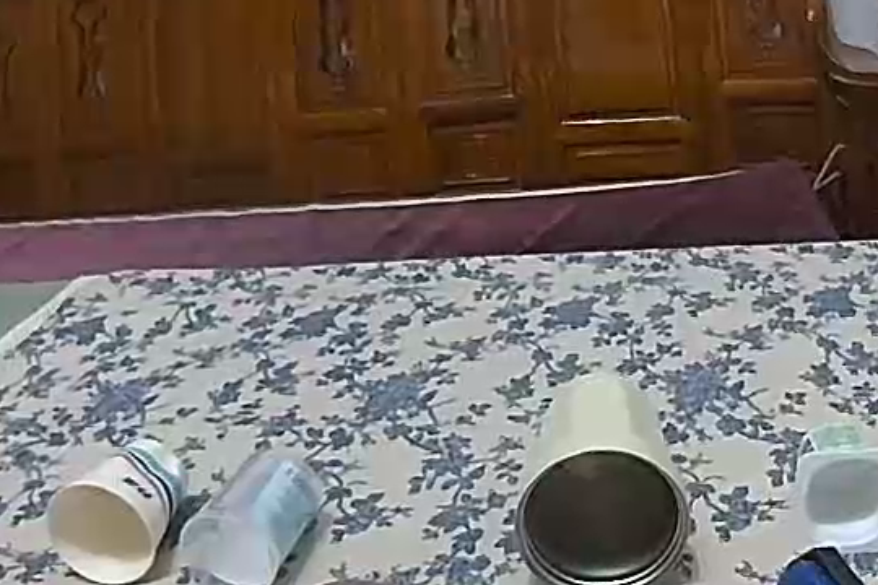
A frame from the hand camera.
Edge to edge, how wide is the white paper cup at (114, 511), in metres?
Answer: 0.065 metres.
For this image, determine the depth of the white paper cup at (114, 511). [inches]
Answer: 22.3 inches.
